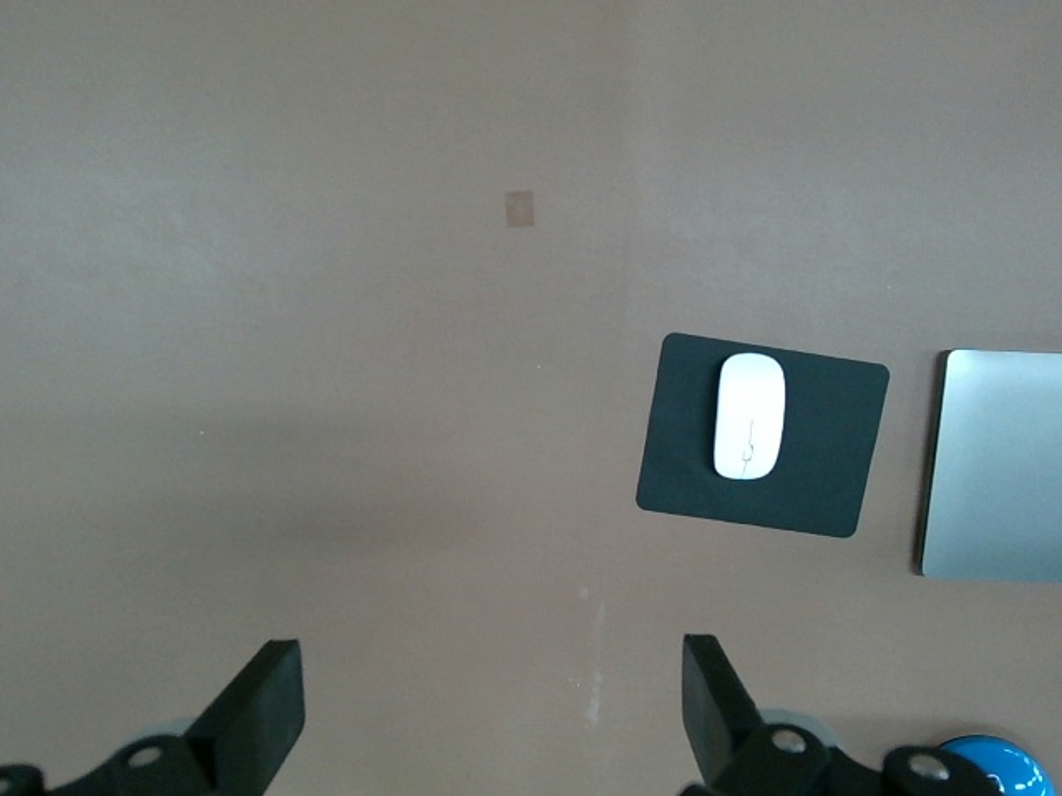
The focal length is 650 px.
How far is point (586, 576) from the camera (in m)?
0.595
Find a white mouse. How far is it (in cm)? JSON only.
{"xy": [749, 417], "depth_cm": 55.8}
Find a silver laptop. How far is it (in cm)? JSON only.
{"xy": [996, 466], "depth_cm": 57.8}
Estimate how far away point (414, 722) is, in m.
0.613
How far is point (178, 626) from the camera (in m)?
0.600
